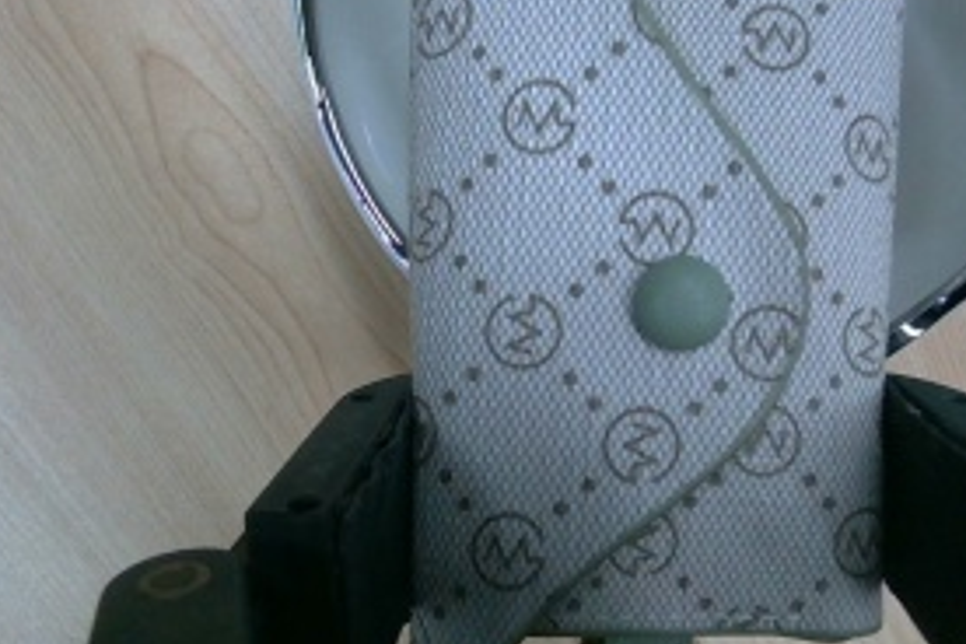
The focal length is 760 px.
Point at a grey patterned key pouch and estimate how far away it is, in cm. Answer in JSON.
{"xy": [659, 92], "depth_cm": 8.2}
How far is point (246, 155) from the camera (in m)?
0.187
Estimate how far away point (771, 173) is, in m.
0.083
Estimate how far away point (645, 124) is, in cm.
8.3
